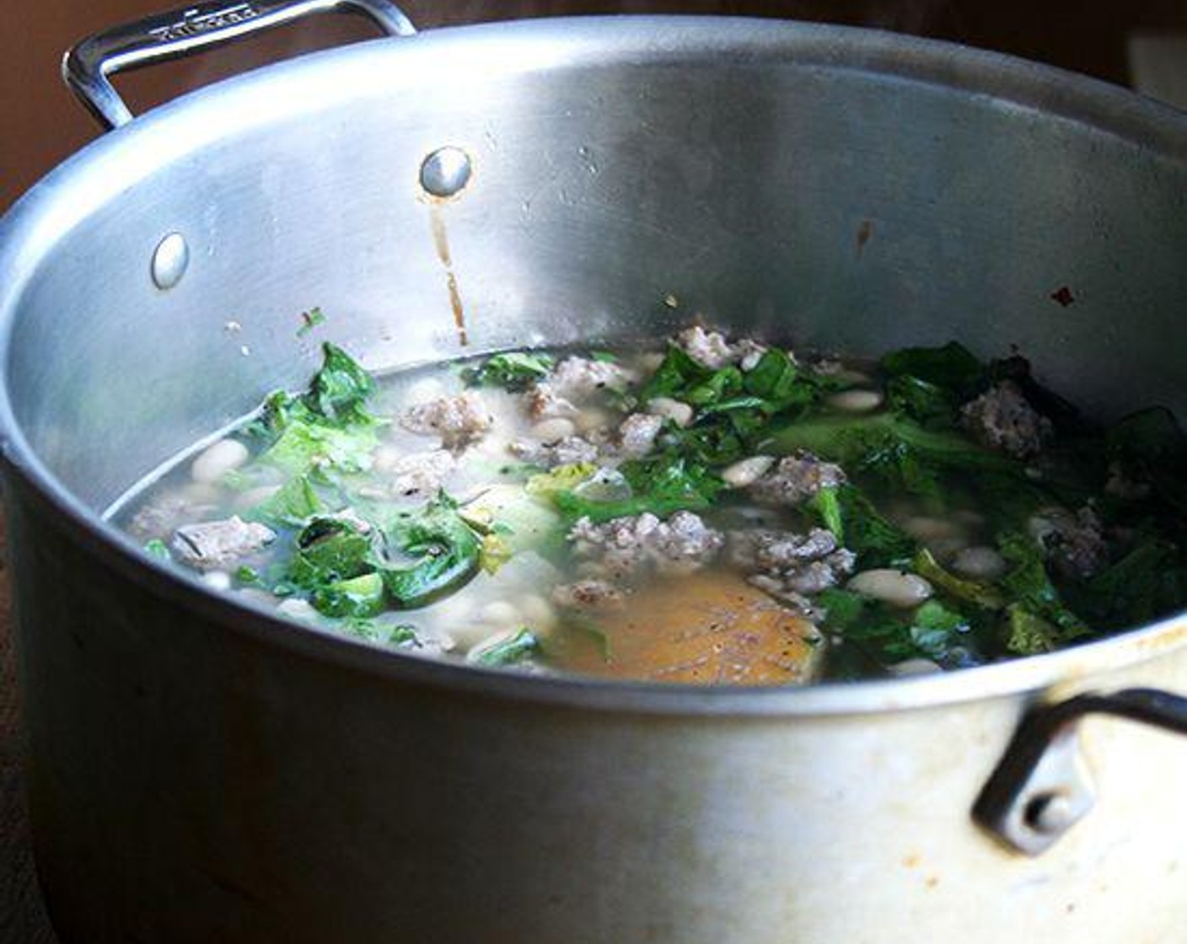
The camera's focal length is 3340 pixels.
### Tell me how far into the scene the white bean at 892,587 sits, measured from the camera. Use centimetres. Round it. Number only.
72

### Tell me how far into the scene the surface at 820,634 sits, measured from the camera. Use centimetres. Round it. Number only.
70

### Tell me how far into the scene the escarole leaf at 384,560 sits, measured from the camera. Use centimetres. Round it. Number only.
72

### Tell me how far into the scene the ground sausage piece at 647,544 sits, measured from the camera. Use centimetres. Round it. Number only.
73

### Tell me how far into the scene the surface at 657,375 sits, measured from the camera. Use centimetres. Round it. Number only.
80

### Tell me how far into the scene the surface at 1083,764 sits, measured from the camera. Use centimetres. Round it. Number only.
56

